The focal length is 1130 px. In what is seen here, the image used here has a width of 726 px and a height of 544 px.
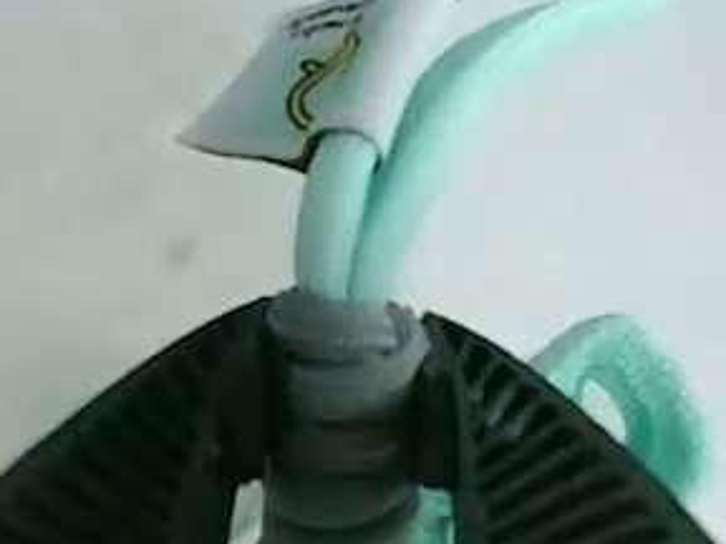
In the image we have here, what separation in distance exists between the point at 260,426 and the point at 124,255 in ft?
0.83

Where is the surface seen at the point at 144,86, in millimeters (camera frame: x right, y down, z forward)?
(-76, -64, 392)

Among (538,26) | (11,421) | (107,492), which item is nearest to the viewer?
(107,492)

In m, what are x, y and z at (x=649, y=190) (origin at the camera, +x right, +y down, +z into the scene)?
(0.107, -0.030, 0.421)

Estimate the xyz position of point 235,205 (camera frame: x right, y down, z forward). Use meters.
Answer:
(-0.043, -0.023, 0.386)

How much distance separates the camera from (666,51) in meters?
0.44

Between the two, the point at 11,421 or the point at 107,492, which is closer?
the point at 107,492

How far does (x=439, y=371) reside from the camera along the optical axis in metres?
0.13

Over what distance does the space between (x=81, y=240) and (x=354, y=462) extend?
260 millimetres

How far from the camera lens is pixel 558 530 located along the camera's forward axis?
0.323 feet

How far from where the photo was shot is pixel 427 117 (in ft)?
0.42

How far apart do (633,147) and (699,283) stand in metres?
0.06

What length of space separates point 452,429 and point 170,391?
30mm

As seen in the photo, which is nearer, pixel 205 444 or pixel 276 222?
pixel 205 444

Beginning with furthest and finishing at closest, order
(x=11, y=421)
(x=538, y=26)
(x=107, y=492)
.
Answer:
(x=11, y=421)
(x=538, y=26)
(x=107, y=492)

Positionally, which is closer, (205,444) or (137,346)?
(205,444)

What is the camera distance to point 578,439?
0.368ft

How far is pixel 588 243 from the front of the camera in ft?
1.34

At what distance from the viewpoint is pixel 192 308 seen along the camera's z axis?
0.37m

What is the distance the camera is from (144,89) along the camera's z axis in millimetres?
391

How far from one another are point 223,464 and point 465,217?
29.2 centimetres

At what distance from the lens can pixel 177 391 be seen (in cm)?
11.9

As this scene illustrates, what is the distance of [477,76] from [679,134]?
0.32 meters
